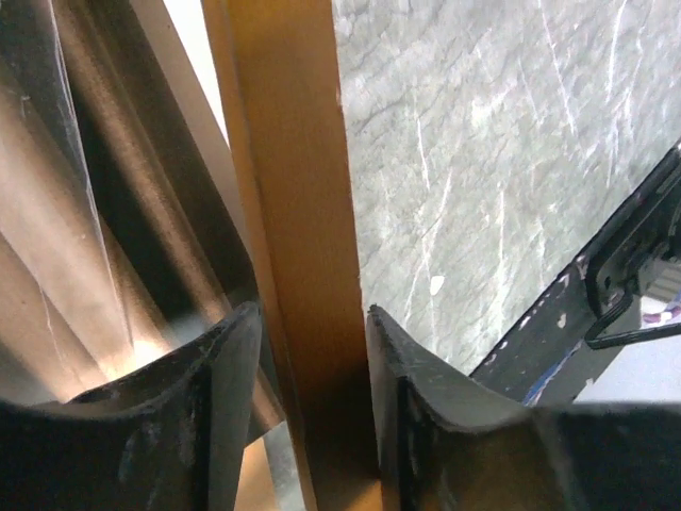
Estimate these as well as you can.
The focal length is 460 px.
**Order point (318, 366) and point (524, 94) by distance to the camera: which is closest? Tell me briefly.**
Point (318, 366), it seems.

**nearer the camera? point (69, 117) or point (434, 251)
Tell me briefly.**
Looks like point (69, 117).

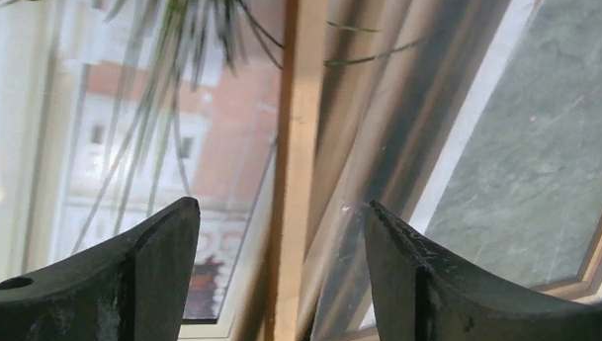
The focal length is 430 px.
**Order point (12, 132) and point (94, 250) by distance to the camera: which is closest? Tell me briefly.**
Point (94, 250), it seems.

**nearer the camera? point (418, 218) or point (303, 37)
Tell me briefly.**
Looks like point (303, 37).

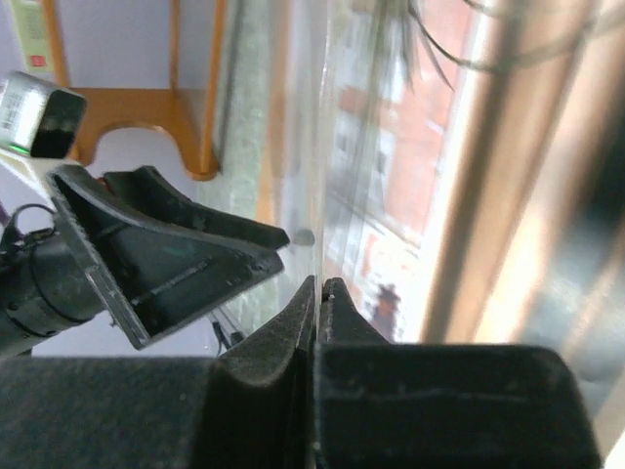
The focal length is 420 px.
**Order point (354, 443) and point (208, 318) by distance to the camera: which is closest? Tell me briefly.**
Point (354, 443), it seems.

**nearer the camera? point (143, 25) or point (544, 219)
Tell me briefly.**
Looks like point (544, 219).

